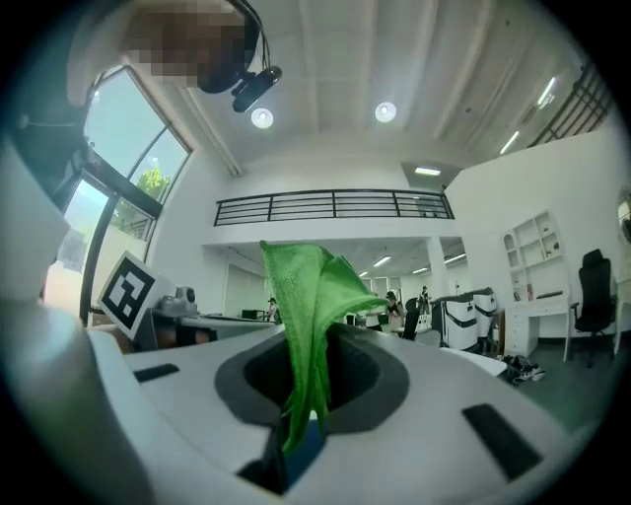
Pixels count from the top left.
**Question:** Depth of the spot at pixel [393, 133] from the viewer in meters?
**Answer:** 3.89 m

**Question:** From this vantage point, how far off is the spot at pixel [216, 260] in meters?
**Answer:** 3.49 m

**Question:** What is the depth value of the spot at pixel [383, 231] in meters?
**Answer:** 2.85 m

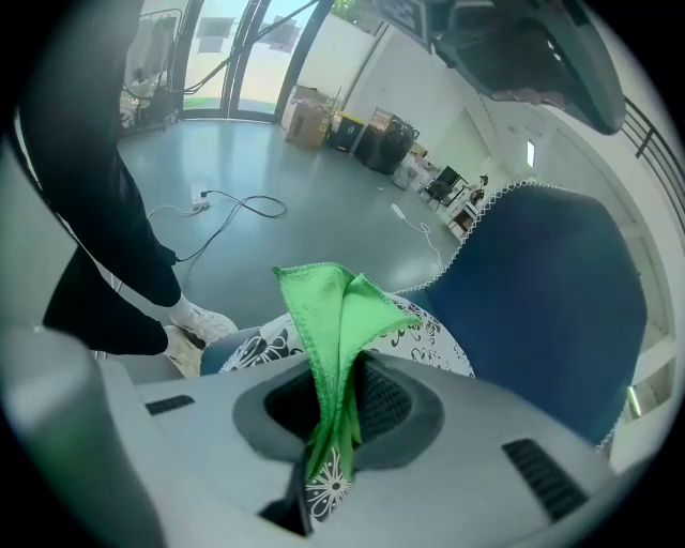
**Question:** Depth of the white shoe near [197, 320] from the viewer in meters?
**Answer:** 0.36 m

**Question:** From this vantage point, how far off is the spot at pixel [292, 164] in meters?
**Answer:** 1.29 m

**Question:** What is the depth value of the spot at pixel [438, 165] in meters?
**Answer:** 3.48 m

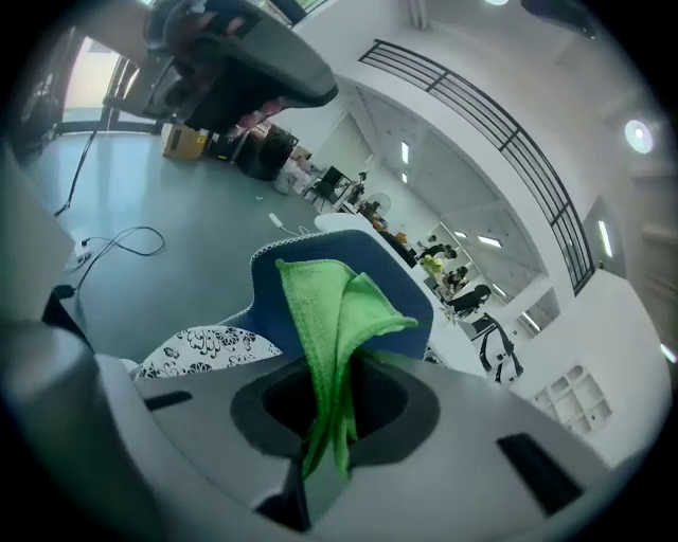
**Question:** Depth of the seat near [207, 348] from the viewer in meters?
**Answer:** 0.27 m

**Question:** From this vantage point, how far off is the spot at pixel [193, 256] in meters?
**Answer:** 0.78 m

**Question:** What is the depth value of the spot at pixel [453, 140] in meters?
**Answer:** 1.59 m

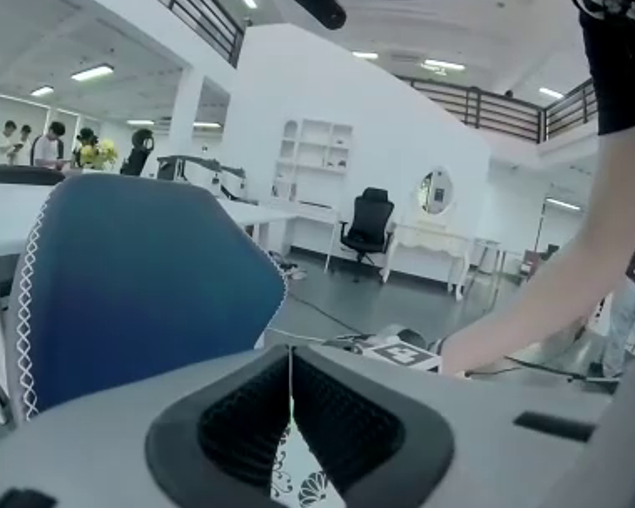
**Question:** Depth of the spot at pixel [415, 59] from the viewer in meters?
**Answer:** 6.21 m

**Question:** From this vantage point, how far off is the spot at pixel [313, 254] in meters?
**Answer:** 3.53 m

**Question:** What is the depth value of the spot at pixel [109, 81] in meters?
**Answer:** 3.02 m

